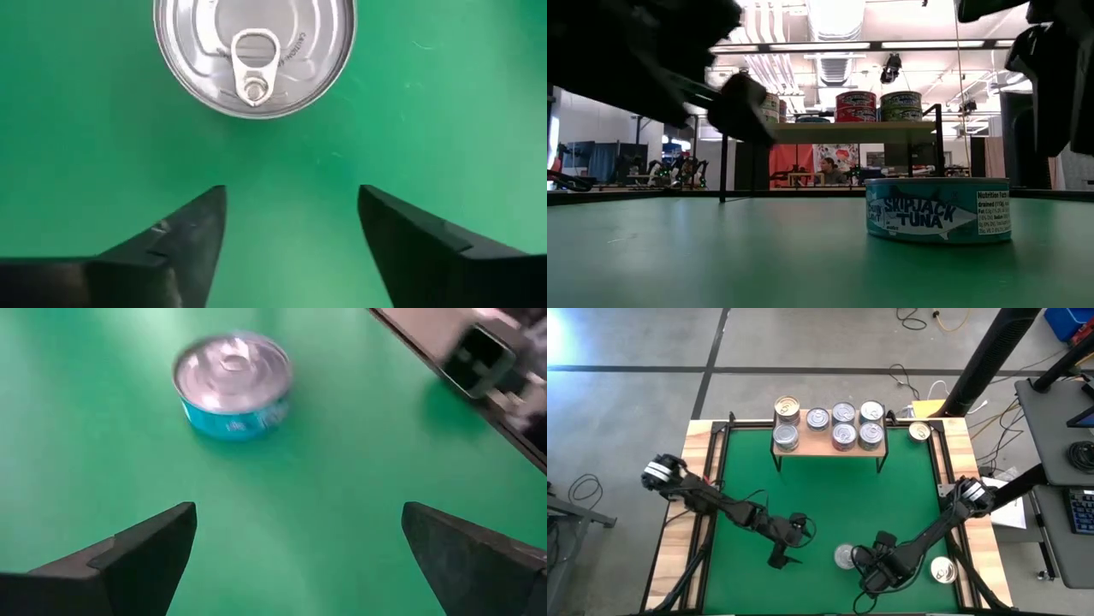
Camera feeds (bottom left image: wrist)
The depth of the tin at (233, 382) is 19 cm.
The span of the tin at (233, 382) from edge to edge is 8 cm.
